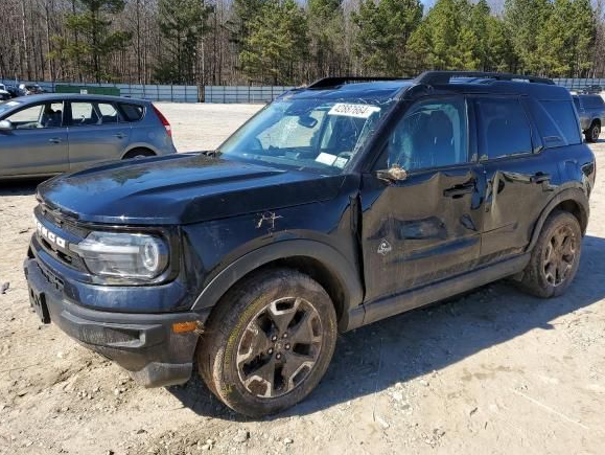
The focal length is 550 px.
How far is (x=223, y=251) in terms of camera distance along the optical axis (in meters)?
2.69

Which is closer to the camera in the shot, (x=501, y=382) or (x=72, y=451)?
(x=72, y=451)

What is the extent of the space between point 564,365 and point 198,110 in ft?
117

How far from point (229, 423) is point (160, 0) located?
67167 millimetres

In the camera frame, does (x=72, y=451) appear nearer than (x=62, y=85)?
Yes

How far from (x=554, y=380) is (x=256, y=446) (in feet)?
6.54

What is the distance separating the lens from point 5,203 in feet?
26.8

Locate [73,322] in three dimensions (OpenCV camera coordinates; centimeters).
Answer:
(-112, 46, 270)

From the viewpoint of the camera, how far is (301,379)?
3170mm

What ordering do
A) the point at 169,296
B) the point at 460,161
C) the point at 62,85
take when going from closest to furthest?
1. the point at 169,296
2. the point at 460,161
3. the point at 62,85

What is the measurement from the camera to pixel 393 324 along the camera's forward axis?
14.0ft

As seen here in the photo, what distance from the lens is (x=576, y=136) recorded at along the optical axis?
4965 millimetres

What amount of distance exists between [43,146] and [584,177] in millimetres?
7762

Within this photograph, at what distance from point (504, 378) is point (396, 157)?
160 centimetres

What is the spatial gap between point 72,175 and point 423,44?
6747cm

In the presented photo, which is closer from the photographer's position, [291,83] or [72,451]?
[72,451]

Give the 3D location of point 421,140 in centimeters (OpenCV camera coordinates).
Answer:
(79, -57, 360)

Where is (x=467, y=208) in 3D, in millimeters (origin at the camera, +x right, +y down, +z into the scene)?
(1150, -131, 3789)

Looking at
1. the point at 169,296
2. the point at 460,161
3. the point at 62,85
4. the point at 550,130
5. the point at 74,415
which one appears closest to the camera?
the point at 169,296

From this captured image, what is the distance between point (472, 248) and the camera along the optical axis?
388cm

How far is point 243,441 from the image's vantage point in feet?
9.49

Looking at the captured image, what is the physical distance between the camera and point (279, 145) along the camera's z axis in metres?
3.87

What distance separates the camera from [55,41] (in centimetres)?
5758
